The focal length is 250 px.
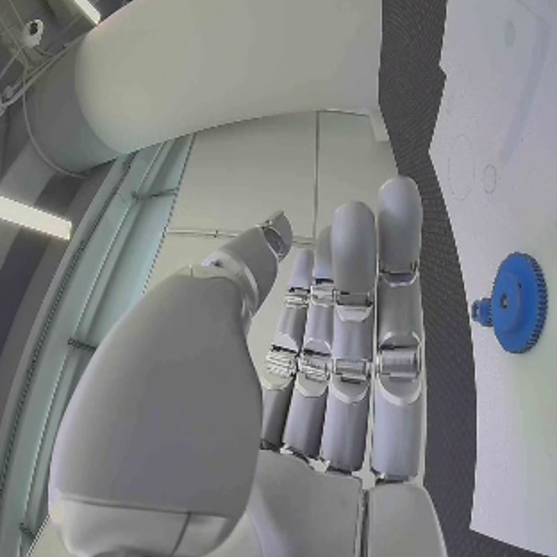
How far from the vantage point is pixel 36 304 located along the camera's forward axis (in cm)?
109.3

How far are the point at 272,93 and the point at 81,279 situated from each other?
1586 millimetres

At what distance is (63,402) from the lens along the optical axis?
3.822 feet

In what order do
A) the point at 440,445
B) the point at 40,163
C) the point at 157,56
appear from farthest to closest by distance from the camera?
the point at 40,163 > the point at 157,56 > the point at 440,445

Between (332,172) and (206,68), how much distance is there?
768 mm

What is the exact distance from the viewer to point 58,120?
41.09 inches

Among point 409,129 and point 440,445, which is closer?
point 440,445

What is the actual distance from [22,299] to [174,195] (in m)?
1.34

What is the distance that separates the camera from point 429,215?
32.8cm

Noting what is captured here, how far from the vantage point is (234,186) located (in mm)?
1363

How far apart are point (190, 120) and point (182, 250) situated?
0.56 meters

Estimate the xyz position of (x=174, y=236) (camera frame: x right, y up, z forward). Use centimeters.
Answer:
(-58.8, 20.2, 129.7)

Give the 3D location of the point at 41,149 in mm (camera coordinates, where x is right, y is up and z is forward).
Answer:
(-1693, 852, 1167)

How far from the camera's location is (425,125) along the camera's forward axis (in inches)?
12.44

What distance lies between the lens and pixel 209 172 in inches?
56.90

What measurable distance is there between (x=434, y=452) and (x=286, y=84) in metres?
1.10

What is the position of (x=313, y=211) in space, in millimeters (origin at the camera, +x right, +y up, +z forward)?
(179, 272, 1229)

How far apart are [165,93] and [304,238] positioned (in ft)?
2.94

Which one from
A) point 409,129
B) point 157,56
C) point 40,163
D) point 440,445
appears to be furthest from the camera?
point 40,163

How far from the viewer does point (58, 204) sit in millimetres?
1319

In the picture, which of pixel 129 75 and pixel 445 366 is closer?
pixel 445 366

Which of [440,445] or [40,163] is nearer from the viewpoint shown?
[440,445]

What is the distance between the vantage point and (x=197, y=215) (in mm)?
1325
